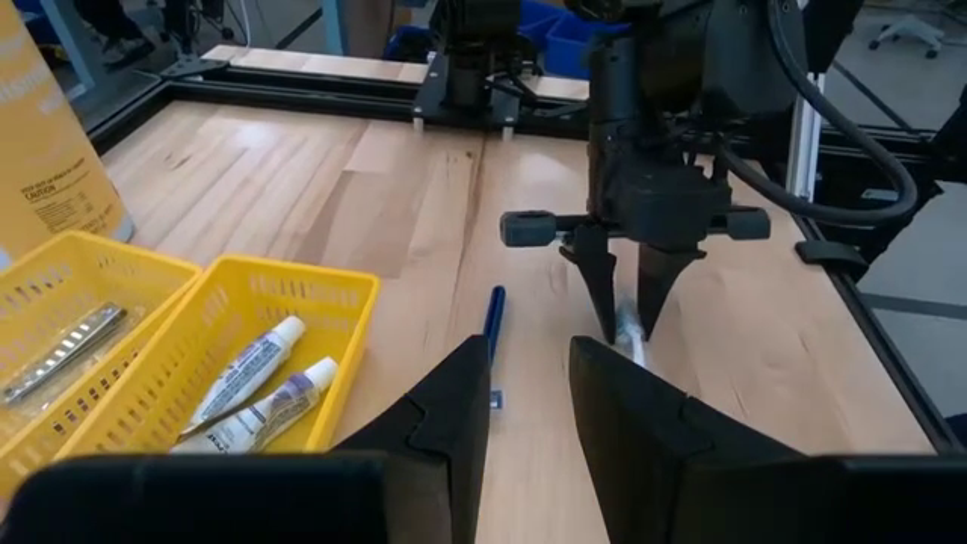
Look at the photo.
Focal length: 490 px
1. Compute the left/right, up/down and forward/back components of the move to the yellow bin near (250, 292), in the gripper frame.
Left by 175 mm, down by 69 mm, forward by 215 mm
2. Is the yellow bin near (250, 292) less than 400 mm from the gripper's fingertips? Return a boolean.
True
